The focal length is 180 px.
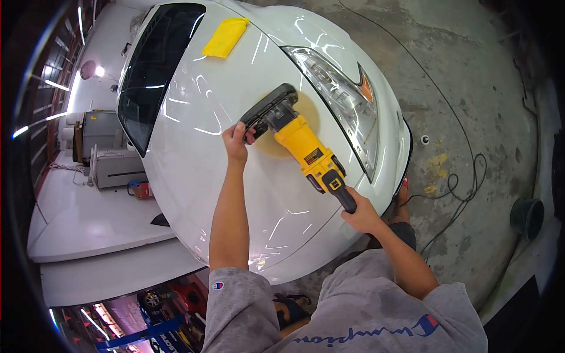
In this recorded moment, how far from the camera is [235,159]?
404 millimetres

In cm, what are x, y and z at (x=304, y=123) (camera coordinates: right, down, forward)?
(3.2, -12.5, 41.9)

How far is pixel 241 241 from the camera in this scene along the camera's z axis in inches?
12.09

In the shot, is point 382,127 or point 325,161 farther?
point 382,127

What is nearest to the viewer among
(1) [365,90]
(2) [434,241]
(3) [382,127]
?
(1) [365,90]

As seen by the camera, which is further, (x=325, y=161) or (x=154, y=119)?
(x=154, y=119)

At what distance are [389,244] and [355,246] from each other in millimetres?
956

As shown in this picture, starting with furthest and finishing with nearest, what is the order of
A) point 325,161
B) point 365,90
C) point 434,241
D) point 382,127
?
point 434,241
point 382,127
point 365,90
point 325,161

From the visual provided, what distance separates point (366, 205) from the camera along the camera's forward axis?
426mm

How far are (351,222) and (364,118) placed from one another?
0.408m

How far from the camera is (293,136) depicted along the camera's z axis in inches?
16.61

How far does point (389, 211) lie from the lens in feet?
3.369

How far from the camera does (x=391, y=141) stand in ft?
2.093

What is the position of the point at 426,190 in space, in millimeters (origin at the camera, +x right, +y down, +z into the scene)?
(955, 102, 1012)

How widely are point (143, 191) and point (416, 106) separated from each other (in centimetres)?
378.7

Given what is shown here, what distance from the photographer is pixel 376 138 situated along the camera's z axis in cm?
61.3

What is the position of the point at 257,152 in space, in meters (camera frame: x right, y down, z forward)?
(-0.111, -0.075, 0.591)

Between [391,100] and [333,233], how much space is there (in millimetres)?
621

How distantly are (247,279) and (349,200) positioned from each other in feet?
0.993

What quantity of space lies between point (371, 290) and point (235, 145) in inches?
17.85

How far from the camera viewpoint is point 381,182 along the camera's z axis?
26.09 inches

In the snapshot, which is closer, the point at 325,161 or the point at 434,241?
the point at 325,161

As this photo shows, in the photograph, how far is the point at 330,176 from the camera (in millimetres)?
419
